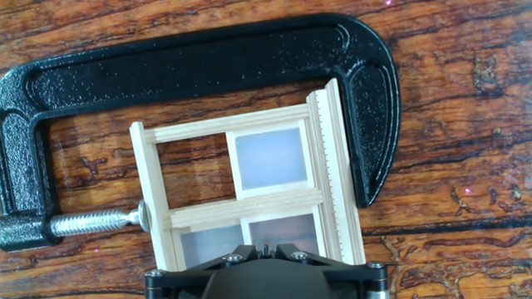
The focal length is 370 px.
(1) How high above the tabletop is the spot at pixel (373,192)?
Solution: Its height is 1.9cm.
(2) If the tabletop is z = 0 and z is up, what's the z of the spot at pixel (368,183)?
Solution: Its height is 1.9cm.
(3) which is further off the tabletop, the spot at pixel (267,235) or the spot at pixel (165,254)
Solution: The spot at pixel (165,254) is higher.
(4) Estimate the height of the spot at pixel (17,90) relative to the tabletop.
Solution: It's 1.6cm up.
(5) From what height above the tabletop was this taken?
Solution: It's 28.4cm up.
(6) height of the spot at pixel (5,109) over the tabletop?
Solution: Its height is 1.6cm.
